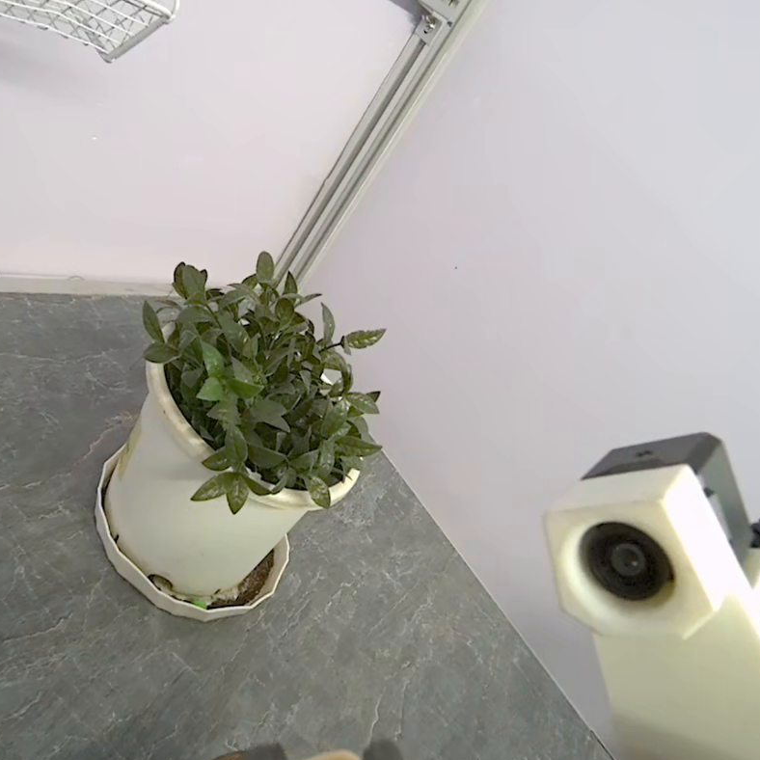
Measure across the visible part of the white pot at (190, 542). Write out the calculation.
Physical size ≈ 12.3 cm
Edges: (125, 444), (259, 562)
Size in pixels = √((259 − 125)² + (562 − 444)²) = 179 px
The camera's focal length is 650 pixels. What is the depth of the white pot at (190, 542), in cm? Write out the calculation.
Depth = focal length × physical size / size in pixels = 650 × 12.3 / 179 = 44.7 cm
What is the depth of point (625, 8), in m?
0.643
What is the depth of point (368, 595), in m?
0.606
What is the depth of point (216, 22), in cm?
59.2
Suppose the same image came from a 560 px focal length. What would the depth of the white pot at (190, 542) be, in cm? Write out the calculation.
Depth = focal length × physical size / size in pixels = 560 × 12.3 / 179 = 38.5 cm
